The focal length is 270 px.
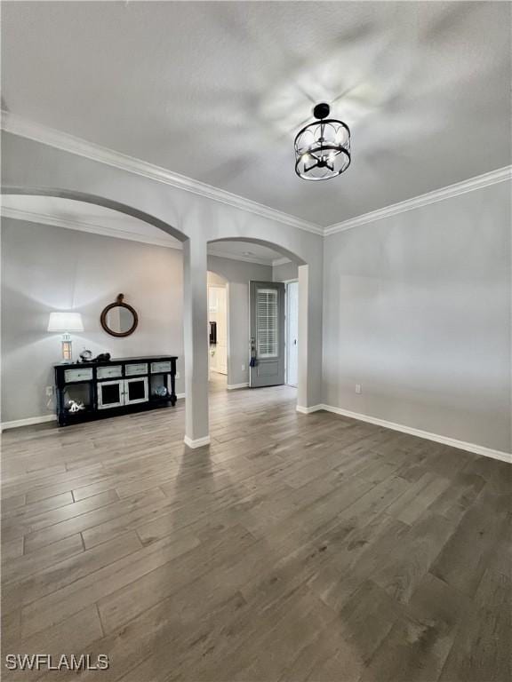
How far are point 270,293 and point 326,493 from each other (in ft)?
14.3

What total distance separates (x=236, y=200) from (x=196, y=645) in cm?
360

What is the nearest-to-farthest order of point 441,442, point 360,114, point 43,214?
point 360,114, point 441,442, point 43,214

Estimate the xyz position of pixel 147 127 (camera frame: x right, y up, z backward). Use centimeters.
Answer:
(-83, 163, -208)

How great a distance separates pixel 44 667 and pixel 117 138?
10.4 ft

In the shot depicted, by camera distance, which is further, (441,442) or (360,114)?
(441,442)

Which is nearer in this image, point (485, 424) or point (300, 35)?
point (300, 35)

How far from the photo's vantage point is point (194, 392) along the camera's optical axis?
301 centimetres

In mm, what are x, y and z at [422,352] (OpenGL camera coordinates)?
(2008, -145, -3287)

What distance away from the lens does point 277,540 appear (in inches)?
69.0

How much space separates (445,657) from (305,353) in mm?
3294

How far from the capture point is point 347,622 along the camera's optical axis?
1271 mm

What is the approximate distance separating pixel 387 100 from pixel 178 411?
4313 mm

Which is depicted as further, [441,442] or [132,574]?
[441,442]

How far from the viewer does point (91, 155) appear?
2.29 metres

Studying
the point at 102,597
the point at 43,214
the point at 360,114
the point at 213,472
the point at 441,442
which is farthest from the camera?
the point at 43,214

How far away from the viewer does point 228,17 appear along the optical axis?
135 centimetres

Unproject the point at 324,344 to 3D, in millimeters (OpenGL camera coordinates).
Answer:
(1114, -50, -4410)

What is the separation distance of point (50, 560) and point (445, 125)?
13.0 feet

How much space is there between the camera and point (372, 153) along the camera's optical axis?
238 centimetres

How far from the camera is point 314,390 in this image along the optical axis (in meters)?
4.34

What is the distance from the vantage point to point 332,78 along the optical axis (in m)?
1.66

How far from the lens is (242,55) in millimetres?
1536
